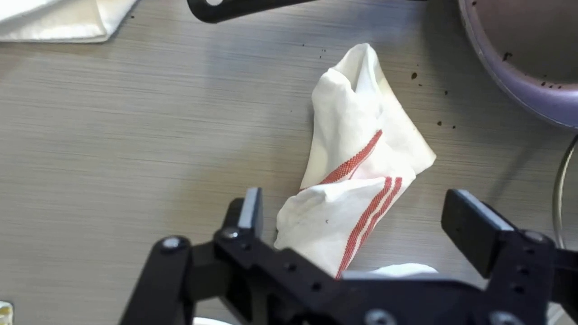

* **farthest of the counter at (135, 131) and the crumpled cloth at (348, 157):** the counter
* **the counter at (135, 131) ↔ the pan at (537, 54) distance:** 38.7 cm
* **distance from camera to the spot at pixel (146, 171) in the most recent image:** 33.2 cm
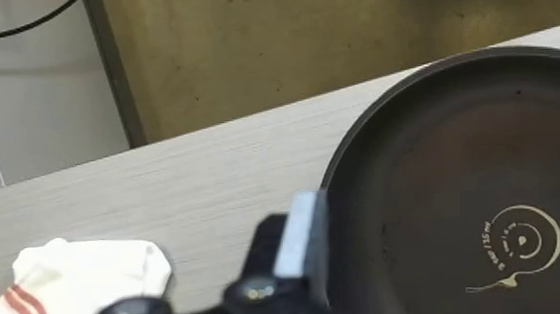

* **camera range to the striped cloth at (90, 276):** 67.6 cm
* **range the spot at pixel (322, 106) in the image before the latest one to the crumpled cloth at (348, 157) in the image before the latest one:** 4.9 cm
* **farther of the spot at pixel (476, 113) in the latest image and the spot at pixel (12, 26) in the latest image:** the spot at pixel (12, 26) in the latest image
